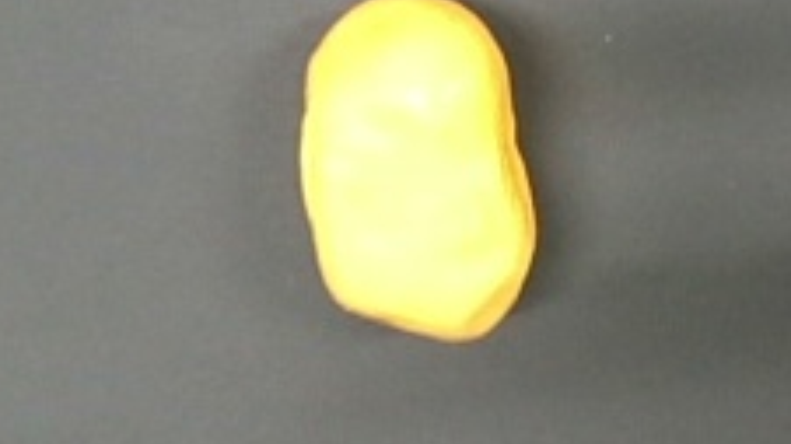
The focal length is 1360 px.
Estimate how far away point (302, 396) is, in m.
0.402
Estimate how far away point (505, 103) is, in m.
0.346
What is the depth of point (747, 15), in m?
0.375
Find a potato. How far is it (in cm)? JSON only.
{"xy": [411, 162], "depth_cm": 33.7}
